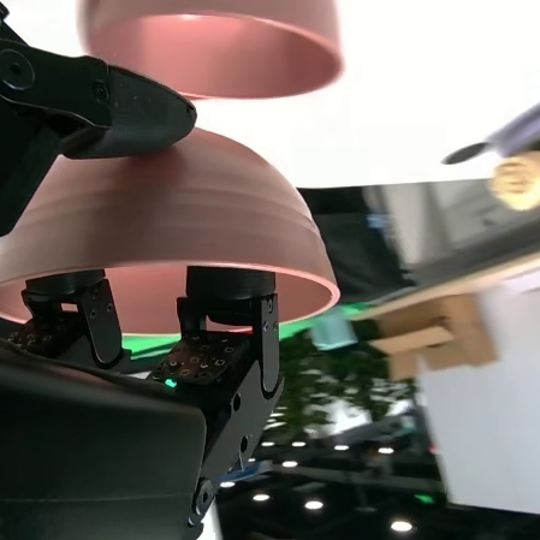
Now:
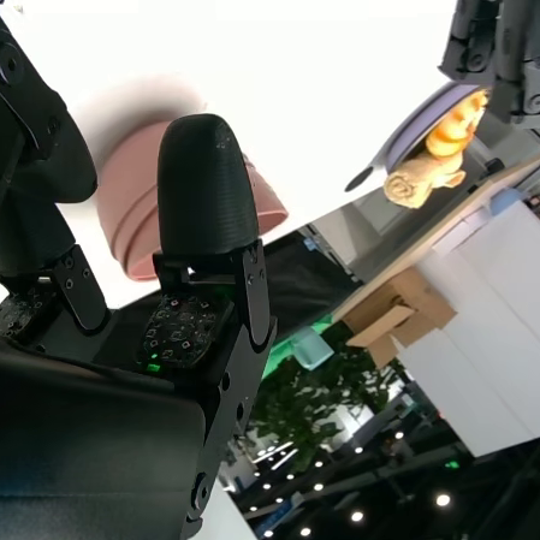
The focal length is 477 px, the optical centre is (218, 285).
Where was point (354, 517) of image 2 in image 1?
[309, 505]
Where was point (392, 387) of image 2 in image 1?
[398, 404]
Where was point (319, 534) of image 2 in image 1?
[270, 505]
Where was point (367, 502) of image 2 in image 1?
[327, 496]
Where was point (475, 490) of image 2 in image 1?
[437, 530]
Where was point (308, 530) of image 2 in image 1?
[263, 498]
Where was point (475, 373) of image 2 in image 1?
[490, 424]
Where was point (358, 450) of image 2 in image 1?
[340, 447]
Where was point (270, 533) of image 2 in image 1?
[229, 484]
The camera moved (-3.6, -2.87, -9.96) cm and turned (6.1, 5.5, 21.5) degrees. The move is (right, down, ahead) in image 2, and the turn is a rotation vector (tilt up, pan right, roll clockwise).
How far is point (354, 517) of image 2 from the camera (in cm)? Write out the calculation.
In image 1: (309, 505)
Lens distortion: small
Without the rotation = (309, 505) rotated by (-6.1, -5.5, -21.5) degrees = (352, 520)
Disparity in y = 520 − 517 = 3 px, too small to triangulate
Depth by eye ≈ 378.5 cm
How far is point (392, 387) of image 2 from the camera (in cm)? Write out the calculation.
In image 1: (398, 404)
Lens distortion: small
Without the rotation = (398, 404) rotated by (-6.1, -5.5, -21.5) degrees = (392, 387)
Disparity in x = 392 − 392 = 0 px, too small to triangulate
Depth by eye ≈ 375.1 cm
